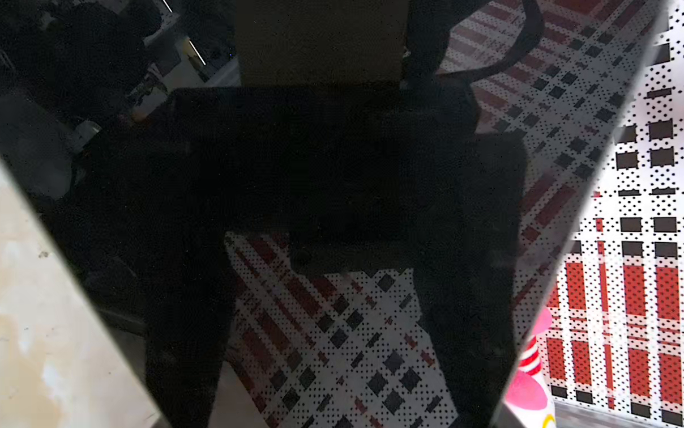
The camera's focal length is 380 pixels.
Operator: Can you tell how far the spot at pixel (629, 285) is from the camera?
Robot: 512 millimeters
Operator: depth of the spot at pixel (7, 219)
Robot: 140 millimeters
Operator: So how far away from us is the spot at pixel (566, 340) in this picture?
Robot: 579 millimeters
